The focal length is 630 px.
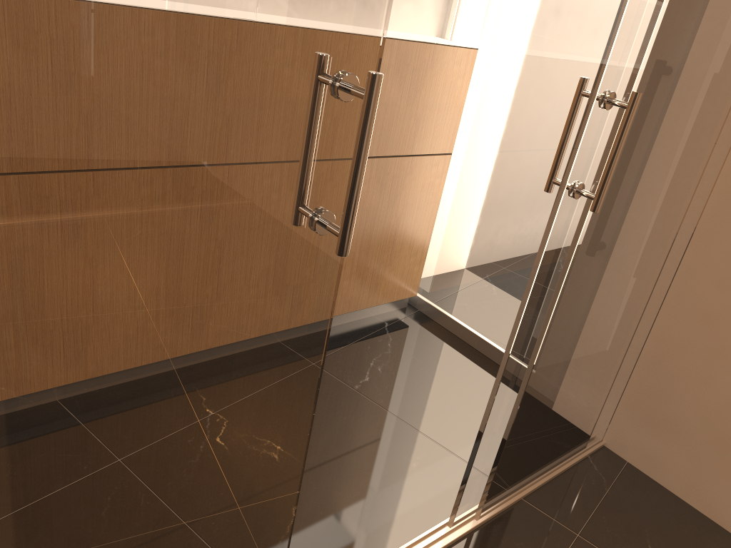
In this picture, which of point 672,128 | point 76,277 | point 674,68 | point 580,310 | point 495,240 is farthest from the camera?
point 495,240

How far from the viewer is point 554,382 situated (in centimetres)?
214

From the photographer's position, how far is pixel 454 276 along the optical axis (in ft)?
11.2

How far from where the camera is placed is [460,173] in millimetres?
3278

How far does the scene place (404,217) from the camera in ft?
10.5

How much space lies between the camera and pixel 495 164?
10.2ft

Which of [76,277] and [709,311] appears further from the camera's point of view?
[709,311]

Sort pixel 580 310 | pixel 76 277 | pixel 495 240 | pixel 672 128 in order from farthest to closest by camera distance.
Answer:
pixel 495 240 → pixel 580 310 → pixel 672 128 → pixel 76 277

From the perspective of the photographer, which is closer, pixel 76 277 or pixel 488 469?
pixel 76 277

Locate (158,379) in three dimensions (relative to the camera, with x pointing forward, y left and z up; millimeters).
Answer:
(1069, 350, -179)

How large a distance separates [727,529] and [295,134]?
7.96ft

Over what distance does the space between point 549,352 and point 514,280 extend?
1158 mm

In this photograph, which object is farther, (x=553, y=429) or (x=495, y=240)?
(x=495, y=240)

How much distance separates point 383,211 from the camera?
10.1 feet

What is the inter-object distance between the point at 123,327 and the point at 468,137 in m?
2.52

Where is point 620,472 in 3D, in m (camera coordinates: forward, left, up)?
(2.67, -1.08, -0.84)

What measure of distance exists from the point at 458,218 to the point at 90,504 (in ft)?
8.32

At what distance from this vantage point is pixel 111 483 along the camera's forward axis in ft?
3.62

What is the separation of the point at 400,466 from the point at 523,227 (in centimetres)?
129

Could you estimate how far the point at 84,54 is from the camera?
0.77 metres

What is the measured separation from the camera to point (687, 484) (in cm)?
256

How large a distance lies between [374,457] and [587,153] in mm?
1415

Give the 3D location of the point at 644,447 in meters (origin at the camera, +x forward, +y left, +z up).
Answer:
(2.67, -1.18, -0.73)
